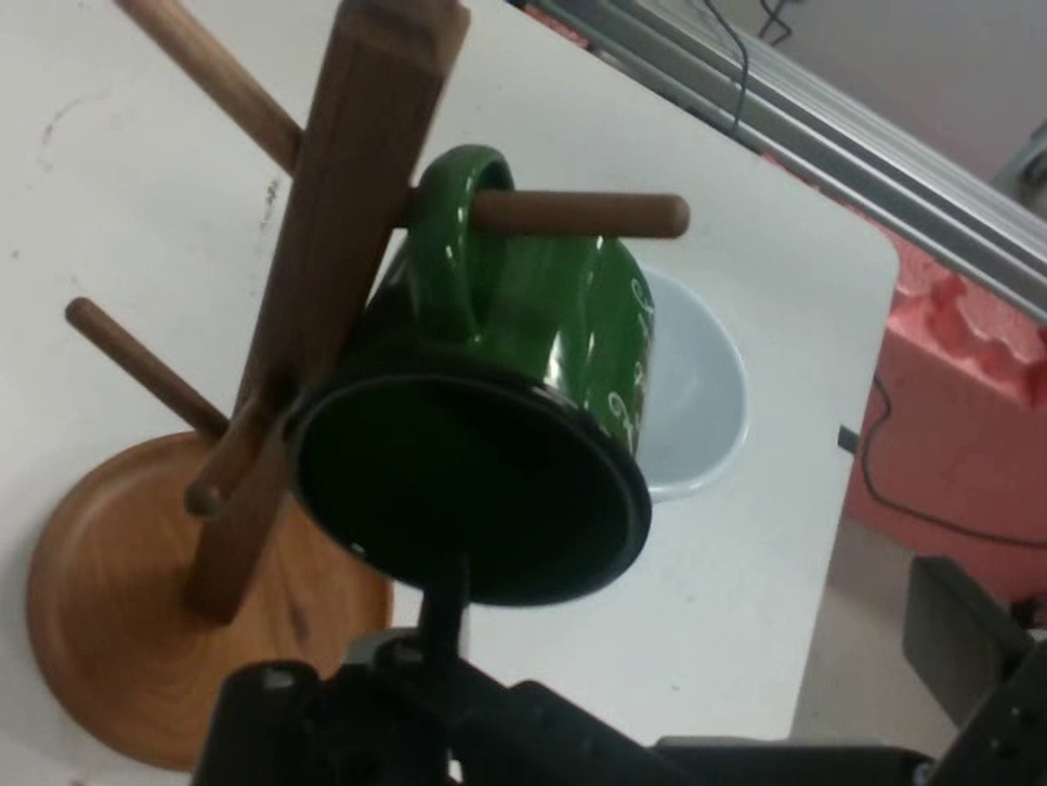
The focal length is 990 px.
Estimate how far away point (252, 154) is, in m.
0.562
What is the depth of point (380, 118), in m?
0.195
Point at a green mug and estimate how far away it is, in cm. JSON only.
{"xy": [470, 433], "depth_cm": 27.5}
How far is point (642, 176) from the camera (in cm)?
66.9
